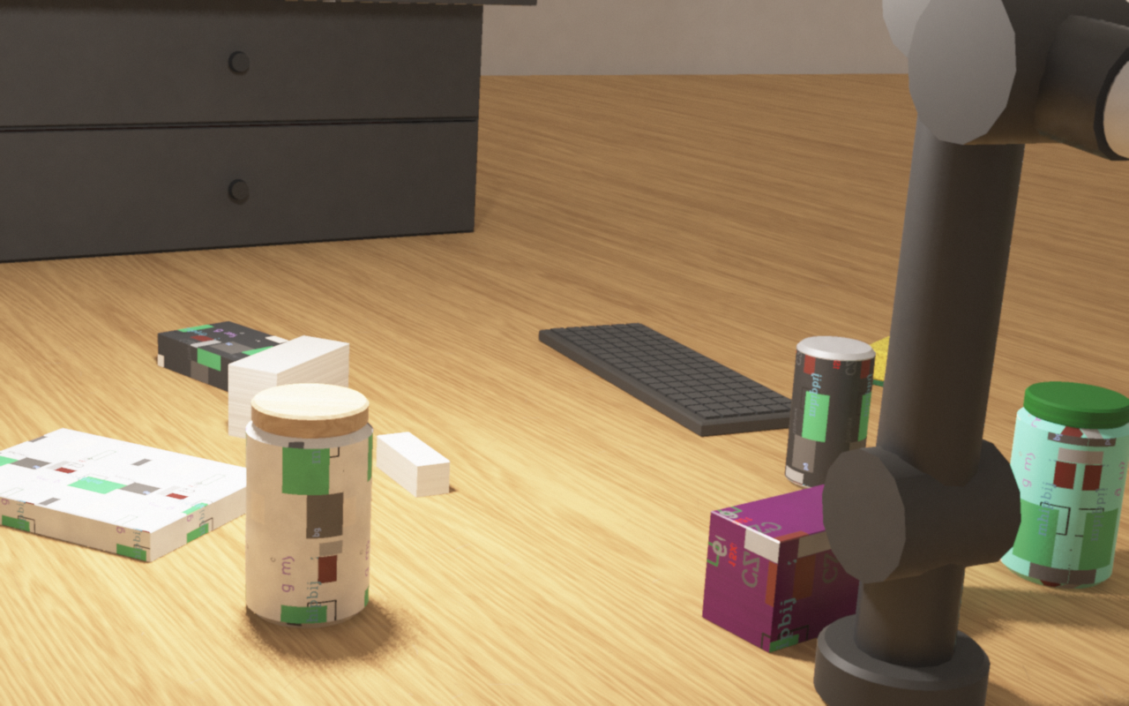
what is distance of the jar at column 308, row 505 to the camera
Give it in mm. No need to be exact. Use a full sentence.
The camera is separated from the jar at column 308, row 505 by 1016mm.

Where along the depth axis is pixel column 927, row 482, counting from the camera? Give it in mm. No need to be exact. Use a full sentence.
The distance between the lens and pixel column 927, row 482 is 923mm.

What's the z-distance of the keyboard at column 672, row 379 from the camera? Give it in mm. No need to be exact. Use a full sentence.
From the viewpoint of this photo, the keyboard at column 672, row 379 is 1610mm away.

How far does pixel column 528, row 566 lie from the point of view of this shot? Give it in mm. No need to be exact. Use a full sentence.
From where the picture was taken, pixel column 528, row 566 is about 1165mm away.

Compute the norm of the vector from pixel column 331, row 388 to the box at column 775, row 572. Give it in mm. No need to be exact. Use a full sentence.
The direct distance between pixel column 331, row 388 and the box at column 775, row 572 works out to 315mm.

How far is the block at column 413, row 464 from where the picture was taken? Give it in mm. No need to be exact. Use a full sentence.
Seen from the camera, the block at column 413, row 464 lies at a depth of 1288mm.

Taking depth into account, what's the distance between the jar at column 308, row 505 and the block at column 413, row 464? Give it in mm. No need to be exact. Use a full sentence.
From the jar at column 308, row 505 to the block at column 413, row 464 it is 276mm.

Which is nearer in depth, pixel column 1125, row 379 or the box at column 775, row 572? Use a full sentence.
In the comparison between pixel column 1125, row 379 and the box at column 775, row 572, the closer to the camera is the box at column 775, row 572.

